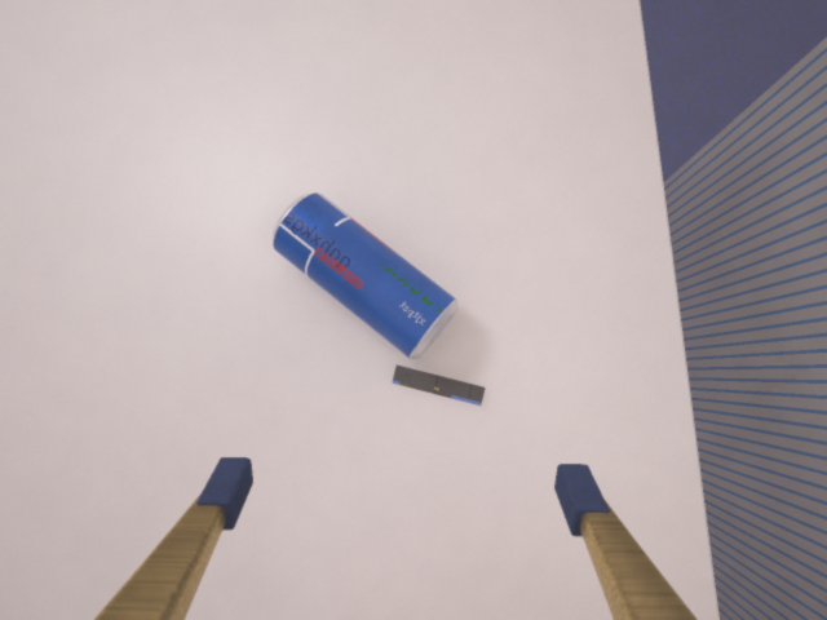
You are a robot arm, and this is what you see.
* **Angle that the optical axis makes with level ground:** 82°
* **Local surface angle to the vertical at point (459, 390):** 90°
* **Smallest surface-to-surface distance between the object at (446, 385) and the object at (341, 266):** 1.3 cm
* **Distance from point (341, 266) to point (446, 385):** 11.6 cm
